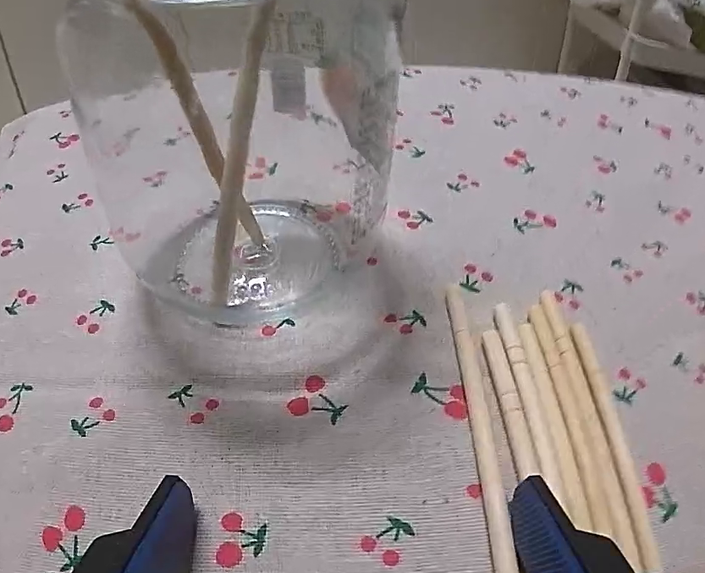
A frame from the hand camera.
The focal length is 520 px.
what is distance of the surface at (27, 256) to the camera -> Roughly 7.2 in.
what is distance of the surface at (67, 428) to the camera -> Roughly 5.3 in.
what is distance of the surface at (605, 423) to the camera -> Roughly 5.6 in.
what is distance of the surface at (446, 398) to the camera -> Roughly 5.9 in.
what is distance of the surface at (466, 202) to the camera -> Roughly 8.3 in.
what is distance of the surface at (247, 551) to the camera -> Roughly 4.6 in.
